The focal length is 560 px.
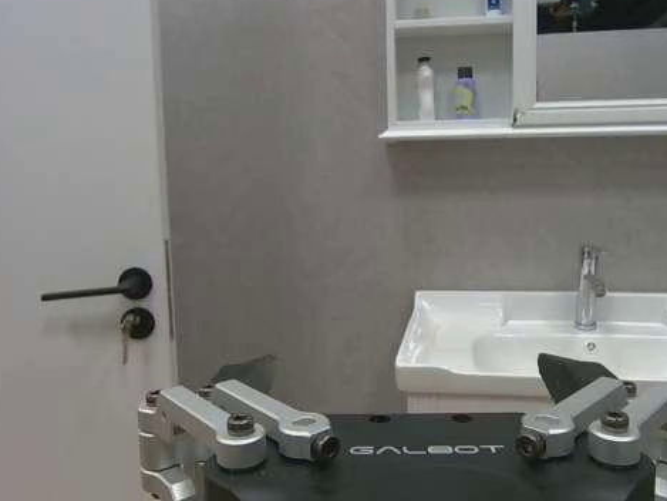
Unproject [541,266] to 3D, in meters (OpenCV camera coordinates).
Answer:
(0.474, 0.038, 1.243)

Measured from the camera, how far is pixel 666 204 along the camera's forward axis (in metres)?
1.17

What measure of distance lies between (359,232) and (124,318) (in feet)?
2.00

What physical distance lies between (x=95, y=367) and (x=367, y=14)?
891 millimetres

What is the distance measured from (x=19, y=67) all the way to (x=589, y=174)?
1.08m

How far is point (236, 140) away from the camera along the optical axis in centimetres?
133.4

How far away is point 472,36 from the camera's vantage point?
1.18 m

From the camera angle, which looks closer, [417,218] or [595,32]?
[595,32]

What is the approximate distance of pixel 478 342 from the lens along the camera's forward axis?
1099 mm

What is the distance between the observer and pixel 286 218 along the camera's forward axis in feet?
4.40

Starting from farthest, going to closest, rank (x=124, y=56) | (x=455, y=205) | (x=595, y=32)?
(x=455, y=205) → (x=595, y=32) → (x=124, y=56)

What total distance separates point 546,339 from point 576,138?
1.451ft

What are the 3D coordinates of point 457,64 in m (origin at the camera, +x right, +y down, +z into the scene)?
(0.267, -0.400, 1.179)

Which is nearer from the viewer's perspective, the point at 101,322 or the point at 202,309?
the point at 101,322

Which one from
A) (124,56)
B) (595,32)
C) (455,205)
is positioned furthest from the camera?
(455,205)

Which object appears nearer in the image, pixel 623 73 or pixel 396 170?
pixel 623 73

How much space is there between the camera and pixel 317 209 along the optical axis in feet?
4.34

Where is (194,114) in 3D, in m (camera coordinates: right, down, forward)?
(-0.327, -0.322, 1.345)

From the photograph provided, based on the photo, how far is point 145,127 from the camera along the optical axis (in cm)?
80.7

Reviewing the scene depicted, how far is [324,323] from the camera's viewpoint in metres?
1.37

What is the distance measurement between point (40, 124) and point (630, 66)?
1064 millimetres

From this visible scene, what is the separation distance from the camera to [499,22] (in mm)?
1106

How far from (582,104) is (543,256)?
348 mm
